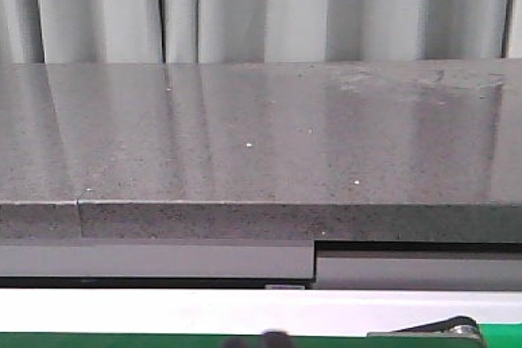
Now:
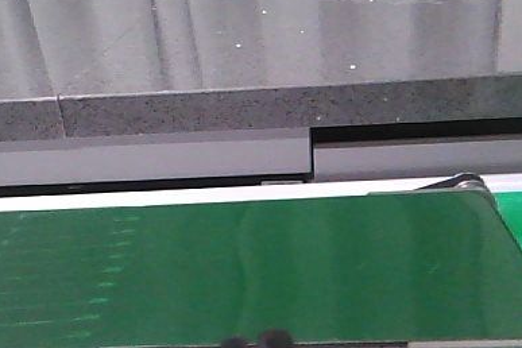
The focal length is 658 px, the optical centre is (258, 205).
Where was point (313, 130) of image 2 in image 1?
[317, 242]
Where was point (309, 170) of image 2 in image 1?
[312, 276]
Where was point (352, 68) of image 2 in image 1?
[356, 183]
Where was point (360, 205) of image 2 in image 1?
out of view
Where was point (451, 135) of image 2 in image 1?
[448, 253]
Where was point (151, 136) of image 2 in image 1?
[163, 239]
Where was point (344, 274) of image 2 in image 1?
out of view
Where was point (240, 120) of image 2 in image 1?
[248, 231]
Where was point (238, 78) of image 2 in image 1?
[247, 189]
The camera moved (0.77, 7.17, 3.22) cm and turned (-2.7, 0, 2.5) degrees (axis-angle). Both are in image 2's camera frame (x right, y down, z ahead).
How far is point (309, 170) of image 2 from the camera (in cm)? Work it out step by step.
Same point in image 1: (312, 276)
Lens distortion: small
With the camera's turn undone = (312, 276) rotated by (2.7, 0, -2.5) degrees = (314, 242)
Disparity in y = 242 - 170 = 72 px
Pixels from centre = 242 - 205 = 37 px
Depth = (focal length * move down - pixels from centre * move ahead) / disparity = (658 * 7.17 - 37 * 3.22) / 72 = (4717.86 - 119.14) / 72 = 4598.72 / 72 = 63.9 cm
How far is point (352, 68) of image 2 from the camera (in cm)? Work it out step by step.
Same point in image 1: (356, 183)
Lens distortion: small
With the camera's turn undone = (356, 183) rotated by (2.7, 0, -2.5) degrees = (355, 148)
Disparity in y = 148 - 68 = 80 px
Pixels from centre = 148 - 205 = -57 px
Depth = (focal length * move down - pixels from centre * move ahead) / disparity = (658 * 7.17 - (-57) * 3.22) / 80 = (4717.86 - (-183.54)) / 80 = 4901.4 / 80 = 61.3 cm
